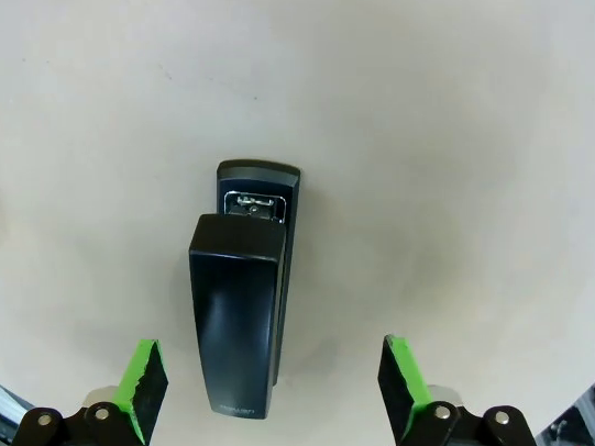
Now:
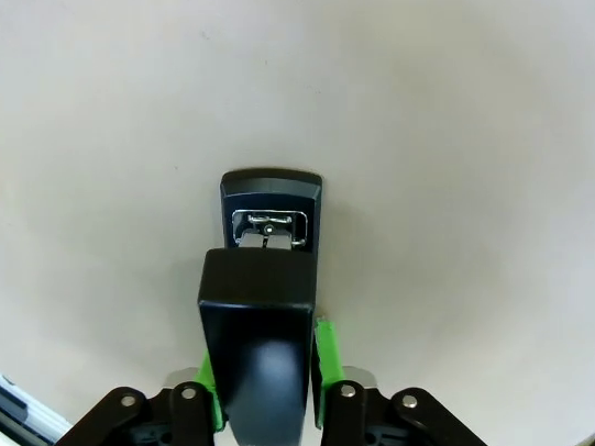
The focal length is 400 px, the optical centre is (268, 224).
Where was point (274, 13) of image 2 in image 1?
[213, 41]
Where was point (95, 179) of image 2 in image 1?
[94, 201]
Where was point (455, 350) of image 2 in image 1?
[433, 307]
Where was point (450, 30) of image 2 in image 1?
[355, 24]
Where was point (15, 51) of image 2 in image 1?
[15, 103]
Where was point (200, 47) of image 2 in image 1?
[162, 78]
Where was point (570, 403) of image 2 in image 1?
[568, 348]
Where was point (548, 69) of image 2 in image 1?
[449, 37]
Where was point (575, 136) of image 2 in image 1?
[491, 89]
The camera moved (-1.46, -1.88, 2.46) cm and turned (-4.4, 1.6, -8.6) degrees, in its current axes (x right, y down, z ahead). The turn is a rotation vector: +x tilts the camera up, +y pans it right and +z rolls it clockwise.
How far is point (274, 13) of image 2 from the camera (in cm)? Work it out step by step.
Match in image 1: (213, 41)
Lens distortion: too large to triangulate
Depth by eye ≈ 10.6 cm
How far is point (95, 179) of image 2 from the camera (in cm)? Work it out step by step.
Match in image 1: (94, 201)
Lens distortion: too large to triangulate
Depth by eye ≈ 14.5 cm
